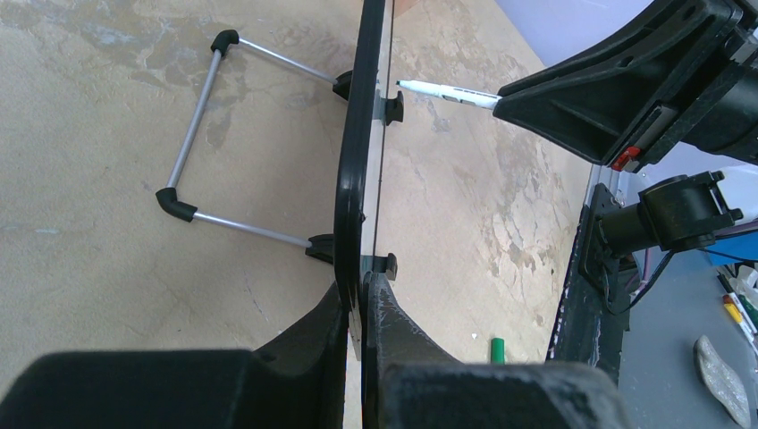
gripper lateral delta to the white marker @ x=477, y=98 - Right: 2.9 in.
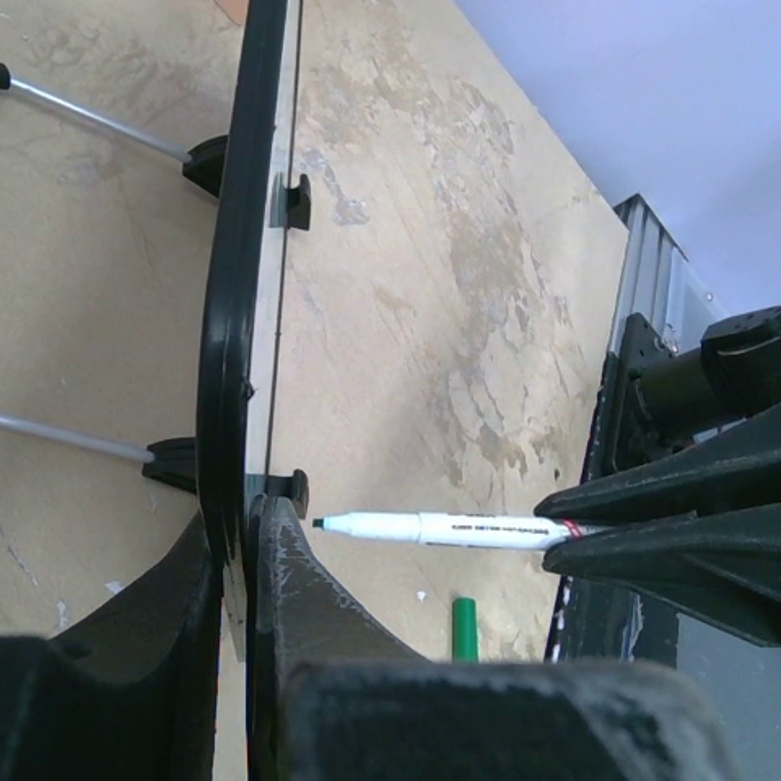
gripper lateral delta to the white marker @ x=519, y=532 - Right: 3.1 in.
